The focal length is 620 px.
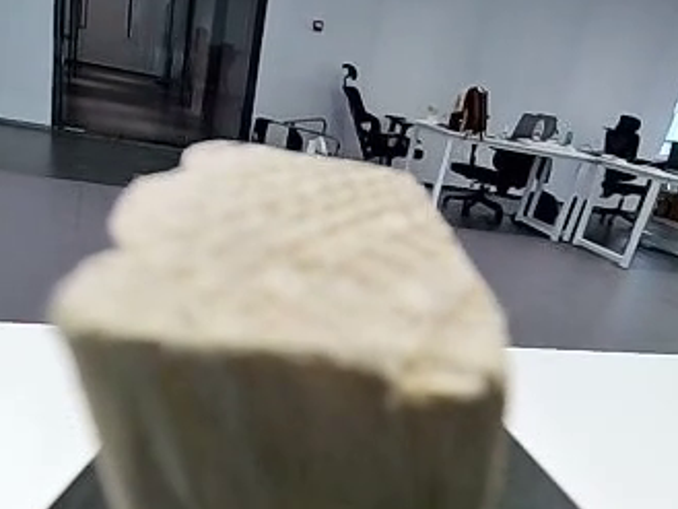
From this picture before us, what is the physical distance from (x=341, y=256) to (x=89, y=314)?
0.85 inches

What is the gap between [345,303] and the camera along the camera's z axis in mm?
51

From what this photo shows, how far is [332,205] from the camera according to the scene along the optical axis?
0.065 meters

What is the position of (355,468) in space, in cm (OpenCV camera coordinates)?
(0.1, 1.7, 4.9)

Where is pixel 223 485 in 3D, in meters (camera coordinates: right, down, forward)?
(-0.010, 0.019, 0.050)

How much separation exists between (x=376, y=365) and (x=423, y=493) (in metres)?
0.013

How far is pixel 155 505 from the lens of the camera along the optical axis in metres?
0.051

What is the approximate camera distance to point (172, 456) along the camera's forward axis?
0.161 feet

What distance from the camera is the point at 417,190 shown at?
74 mm

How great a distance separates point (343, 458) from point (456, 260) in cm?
2.3

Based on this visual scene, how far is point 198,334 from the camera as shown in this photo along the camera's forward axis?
4.6 cm

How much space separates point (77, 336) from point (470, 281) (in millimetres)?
34

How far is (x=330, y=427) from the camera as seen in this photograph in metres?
0.048

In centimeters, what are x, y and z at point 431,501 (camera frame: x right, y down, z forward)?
(0.8, 2.1, 5.0)

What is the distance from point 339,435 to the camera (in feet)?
0.157

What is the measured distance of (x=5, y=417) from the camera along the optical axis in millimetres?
348
